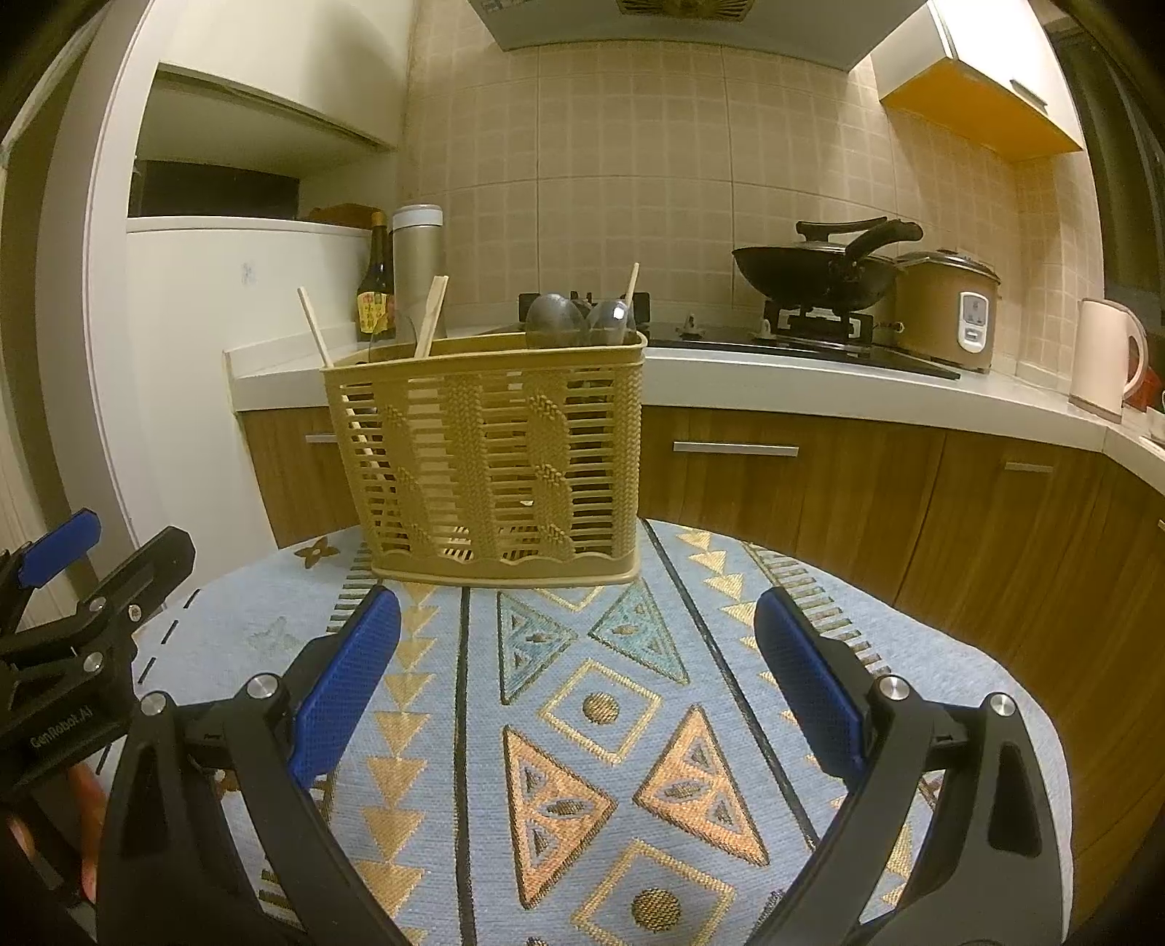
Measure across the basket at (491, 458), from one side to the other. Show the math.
Actual size ~ 16.5 cm
Opposite edges: (484, 335), (484, 584)
Apparent size = 584 - 335 = 249 px
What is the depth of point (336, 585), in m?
0.277
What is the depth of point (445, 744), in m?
0.171
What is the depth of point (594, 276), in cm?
97.0
